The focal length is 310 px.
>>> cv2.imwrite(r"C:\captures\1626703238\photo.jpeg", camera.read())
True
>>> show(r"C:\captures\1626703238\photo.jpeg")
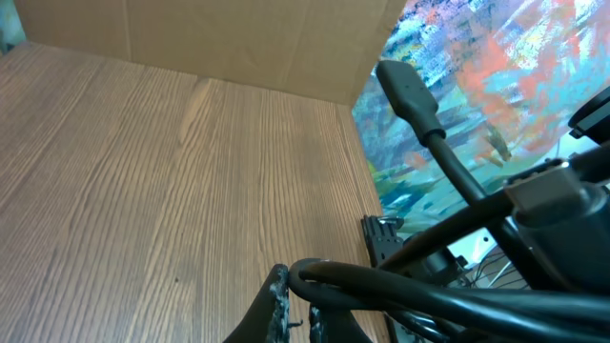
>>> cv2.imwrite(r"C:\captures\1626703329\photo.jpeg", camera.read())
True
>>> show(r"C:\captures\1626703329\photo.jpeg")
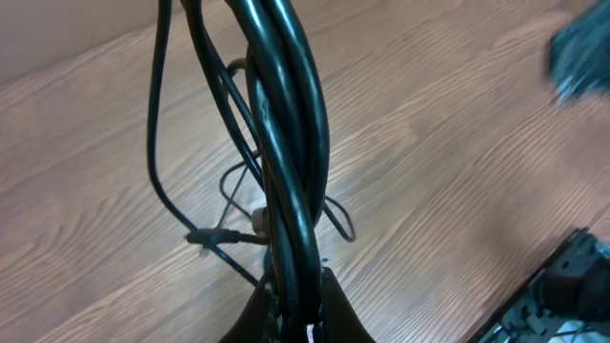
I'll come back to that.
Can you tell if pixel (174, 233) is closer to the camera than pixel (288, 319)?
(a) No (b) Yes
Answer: a
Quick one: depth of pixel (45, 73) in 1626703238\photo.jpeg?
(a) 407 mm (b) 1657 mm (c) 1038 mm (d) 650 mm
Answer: d
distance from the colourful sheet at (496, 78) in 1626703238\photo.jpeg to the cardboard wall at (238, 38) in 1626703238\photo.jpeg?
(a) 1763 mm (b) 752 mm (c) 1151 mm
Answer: b
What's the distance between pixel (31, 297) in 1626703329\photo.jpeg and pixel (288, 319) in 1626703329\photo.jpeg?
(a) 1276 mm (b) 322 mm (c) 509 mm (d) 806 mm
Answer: c
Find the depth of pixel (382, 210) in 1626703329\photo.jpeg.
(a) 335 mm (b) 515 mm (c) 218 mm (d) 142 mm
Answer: b
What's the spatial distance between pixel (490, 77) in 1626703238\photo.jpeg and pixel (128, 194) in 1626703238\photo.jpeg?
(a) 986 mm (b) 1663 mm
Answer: a
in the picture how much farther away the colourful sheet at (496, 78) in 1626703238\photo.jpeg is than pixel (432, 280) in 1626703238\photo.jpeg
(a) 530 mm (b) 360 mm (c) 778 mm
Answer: a
